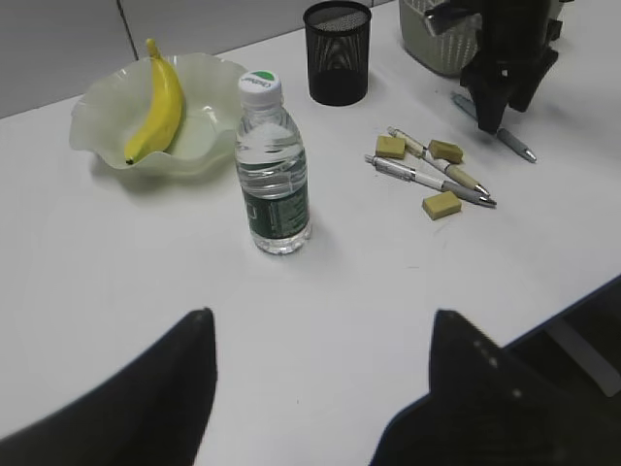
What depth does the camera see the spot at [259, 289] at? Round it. About 43 centimeters.
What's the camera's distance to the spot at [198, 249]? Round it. About 46 centimeters.
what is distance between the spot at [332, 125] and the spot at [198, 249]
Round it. About 23 centimeters.
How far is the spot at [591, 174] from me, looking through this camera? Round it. About 50 centimeters.
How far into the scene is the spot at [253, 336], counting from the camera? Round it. About 39 centimeters.
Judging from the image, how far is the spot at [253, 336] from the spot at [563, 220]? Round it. About 31 centimeters.
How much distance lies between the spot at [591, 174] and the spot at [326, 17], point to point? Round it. About 35 centimeters.
